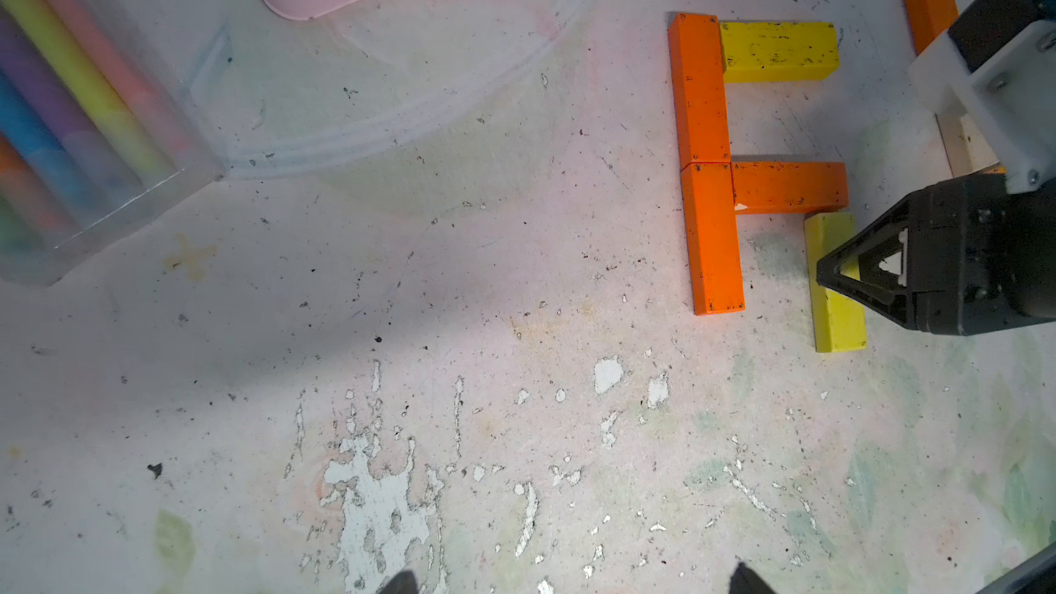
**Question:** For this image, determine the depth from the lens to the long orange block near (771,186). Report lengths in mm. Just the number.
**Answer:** 269

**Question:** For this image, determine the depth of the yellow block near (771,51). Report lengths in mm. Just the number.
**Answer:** 270

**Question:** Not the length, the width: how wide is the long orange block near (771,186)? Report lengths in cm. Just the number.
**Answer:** 3.1

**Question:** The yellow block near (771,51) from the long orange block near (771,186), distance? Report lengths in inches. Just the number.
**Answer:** 3.3

